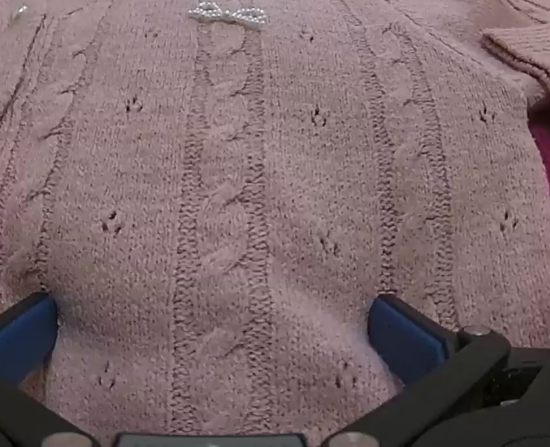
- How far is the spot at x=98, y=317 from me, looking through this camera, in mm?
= 128
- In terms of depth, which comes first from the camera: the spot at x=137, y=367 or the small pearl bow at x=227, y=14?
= spot at x=137, y=367
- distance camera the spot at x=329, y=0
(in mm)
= 230
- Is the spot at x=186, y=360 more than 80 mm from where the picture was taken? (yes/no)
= yes
